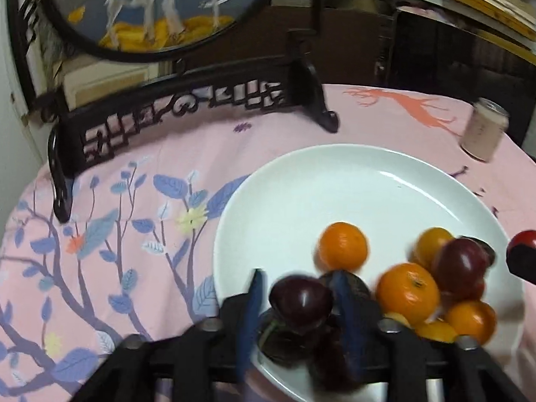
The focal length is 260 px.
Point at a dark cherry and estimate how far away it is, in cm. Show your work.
Position in the image: (299, 299)
Endpoints: (276, 282), (325, 321)
Span in the image = sqrt((325 - 276)^2 + (321 - 282)^2) = 63 px
Real span: about 2.8 cm
Distance = focal length * real span / span in the image = 260 * 2.8 / 63 = 11.6 cm
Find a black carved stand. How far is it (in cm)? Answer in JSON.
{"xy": [87, 136], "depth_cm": 24.9}
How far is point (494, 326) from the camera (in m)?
0.133
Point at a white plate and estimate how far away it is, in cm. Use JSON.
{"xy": [273, 223], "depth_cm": 21.9}
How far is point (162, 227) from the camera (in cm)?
21.9
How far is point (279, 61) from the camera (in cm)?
33.0
